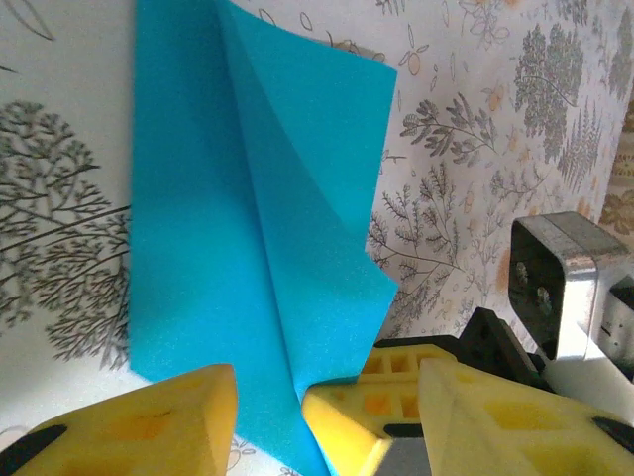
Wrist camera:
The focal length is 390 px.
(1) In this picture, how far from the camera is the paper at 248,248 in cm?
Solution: Approximately 12 cm.
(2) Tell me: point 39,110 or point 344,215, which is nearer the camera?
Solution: Point 39,110.
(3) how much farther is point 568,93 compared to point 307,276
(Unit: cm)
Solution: Approximately 20 cm.
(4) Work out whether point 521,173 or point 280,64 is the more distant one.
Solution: Point 521,173.
